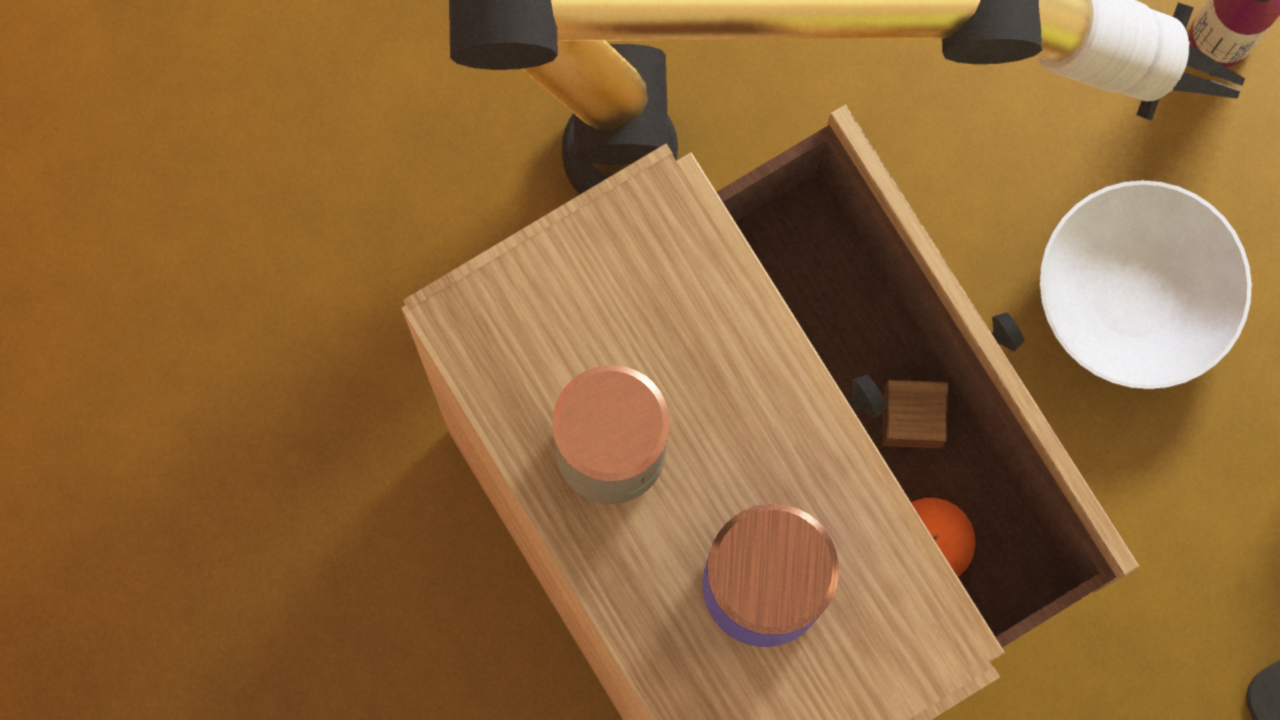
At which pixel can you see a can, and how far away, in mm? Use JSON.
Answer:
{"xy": [770, 575], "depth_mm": 1735}

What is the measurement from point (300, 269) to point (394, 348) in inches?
3.86

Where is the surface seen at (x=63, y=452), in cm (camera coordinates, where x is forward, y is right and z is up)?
(241.9, -45.1, -7.2)

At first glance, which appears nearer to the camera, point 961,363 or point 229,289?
point 961,363

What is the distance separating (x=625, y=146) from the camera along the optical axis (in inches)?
89.18

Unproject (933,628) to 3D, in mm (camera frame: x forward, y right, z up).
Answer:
(1841, 175, -160)

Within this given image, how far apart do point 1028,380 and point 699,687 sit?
683 millimetres

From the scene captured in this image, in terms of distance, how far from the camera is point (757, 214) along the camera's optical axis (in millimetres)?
2161

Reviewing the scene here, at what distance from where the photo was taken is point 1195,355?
2.411 metres

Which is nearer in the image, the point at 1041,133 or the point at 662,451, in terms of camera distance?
the point at 662,451

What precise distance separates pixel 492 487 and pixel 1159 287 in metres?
0.598

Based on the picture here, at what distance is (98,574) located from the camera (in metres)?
2.404

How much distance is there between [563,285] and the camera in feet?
6.143

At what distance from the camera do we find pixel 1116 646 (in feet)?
7.882

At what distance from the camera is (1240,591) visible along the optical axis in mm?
2410

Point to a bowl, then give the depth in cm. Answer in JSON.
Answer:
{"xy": [1145, 284], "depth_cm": 244.4}

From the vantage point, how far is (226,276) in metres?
2.443

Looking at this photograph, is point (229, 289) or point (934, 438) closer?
point (934, 438)

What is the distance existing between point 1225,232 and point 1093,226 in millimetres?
103
